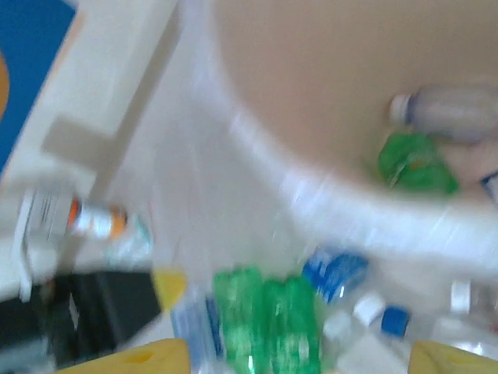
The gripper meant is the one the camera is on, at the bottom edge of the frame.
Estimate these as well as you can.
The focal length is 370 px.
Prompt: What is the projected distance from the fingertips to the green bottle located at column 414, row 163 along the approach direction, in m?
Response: 0.282

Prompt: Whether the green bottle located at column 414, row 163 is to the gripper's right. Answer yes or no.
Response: Yes

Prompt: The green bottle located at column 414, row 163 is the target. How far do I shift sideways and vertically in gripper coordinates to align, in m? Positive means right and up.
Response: 0.114, -0.035

